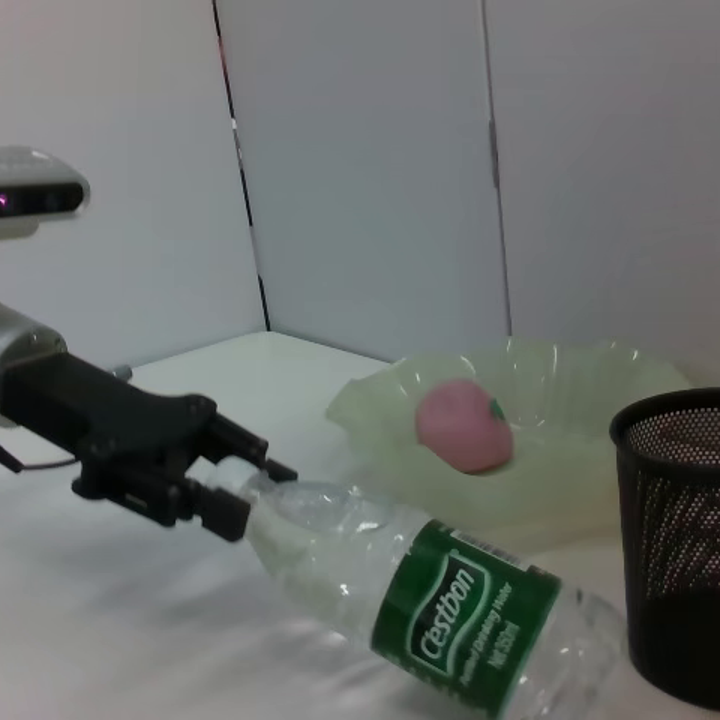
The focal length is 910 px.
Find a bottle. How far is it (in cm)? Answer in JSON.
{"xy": [485, 626], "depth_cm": 34.4}
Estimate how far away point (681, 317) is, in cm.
56.3
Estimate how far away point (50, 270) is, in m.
0.923
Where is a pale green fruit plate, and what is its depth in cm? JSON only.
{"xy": [561, 393], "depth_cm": 63.8}
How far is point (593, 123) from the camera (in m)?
0.577
